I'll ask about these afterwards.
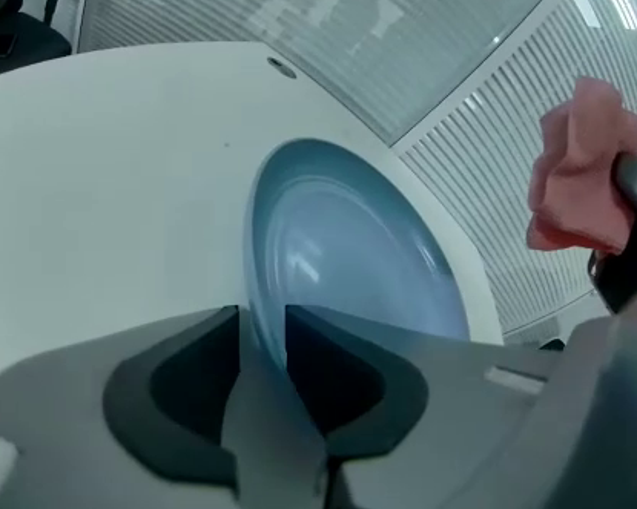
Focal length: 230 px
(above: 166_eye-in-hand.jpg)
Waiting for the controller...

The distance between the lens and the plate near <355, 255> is 19 centimeters.
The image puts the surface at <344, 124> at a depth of 39 centimeters.
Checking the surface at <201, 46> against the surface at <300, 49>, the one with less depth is the surface at <201, 46>.
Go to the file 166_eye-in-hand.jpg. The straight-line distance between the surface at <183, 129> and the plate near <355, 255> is 17 centimeters.
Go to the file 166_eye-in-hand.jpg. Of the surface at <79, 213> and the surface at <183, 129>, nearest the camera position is the surface at <79, 213>.
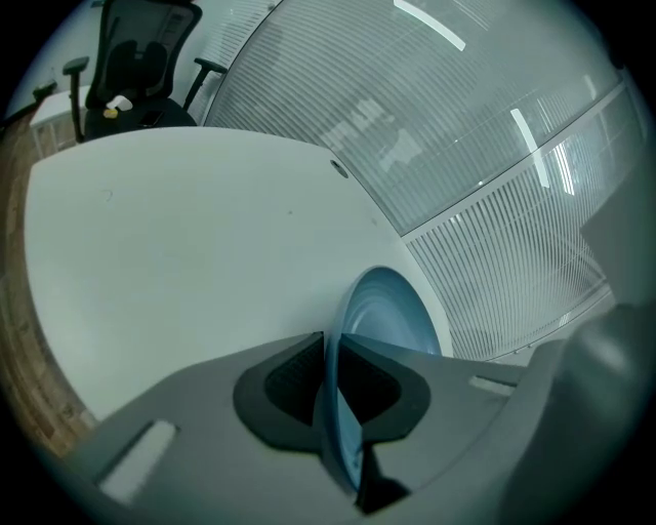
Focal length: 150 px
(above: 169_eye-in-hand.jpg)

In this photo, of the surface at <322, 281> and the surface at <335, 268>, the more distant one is the surface at <335, 268>.
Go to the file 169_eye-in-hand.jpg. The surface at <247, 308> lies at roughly 9 centimeters from the camera.
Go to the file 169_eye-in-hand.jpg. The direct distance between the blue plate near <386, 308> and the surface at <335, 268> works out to 8 centimeters.
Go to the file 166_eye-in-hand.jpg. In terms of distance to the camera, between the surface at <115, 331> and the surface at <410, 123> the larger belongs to the surface at <410, 123>.
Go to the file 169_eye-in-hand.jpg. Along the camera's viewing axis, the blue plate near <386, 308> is 18 centimeters out.
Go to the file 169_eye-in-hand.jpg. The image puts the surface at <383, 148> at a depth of 41 centimeters.
